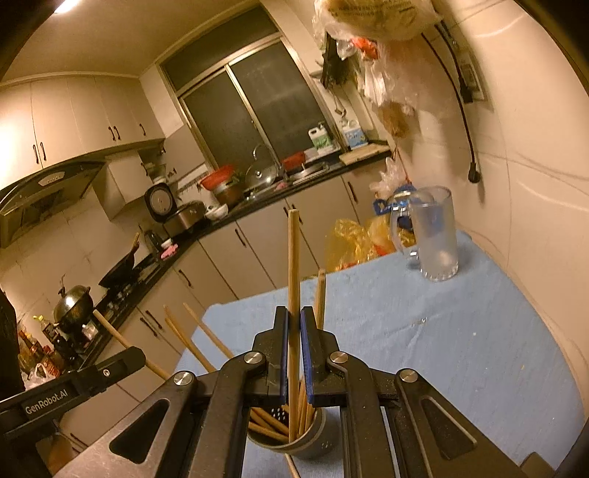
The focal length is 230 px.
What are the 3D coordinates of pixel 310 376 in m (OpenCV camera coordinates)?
(0.007, 0.045, 0.075)

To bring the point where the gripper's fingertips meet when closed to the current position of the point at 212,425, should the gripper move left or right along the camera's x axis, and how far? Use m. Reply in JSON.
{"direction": "left", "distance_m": 0.023}

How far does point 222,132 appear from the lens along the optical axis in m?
1.75

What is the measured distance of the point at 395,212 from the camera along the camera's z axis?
1.178ft

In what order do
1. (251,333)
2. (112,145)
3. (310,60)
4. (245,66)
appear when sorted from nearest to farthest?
1. (251,333)
2. (112,145)
3. (310,60)
4. (245,66)

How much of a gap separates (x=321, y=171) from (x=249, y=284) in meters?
0.98

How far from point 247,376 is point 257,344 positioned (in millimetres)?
21

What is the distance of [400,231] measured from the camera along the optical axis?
0.73 m

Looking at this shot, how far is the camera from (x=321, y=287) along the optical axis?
0.498ft

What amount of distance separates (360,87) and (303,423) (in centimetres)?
124.2

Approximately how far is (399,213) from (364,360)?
24.8 cm

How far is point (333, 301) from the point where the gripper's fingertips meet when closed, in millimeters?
319

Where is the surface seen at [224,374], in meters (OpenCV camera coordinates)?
(-0.024, 0.044, 0.072)

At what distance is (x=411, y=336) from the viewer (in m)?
0.28

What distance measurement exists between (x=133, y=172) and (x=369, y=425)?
75.15 inches

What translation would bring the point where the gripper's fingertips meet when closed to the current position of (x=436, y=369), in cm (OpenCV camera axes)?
(18.8, 11.2, 8.9)

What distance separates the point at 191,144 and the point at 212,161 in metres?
0.27

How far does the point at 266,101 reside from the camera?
5.239ft

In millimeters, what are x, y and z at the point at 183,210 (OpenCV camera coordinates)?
(-763, -315, 1471)

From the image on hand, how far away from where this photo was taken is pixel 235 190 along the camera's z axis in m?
1.73

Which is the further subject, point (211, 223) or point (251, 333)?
point (211, 223)

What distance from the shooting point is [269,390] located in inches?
2.74

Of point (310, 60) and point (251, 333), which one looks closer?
point (251, 333)

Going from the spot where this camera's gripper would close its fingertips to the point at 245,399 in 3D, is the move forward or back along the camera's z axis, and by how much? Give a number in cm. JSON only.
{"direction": "back", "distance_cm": 6.1}

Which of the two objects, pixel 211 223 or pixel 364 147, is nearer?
pixel 364 147

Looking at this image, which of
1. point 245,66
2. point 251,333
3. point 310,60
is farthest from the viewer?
point 245,66

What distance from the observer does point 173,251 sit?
1.38 meters
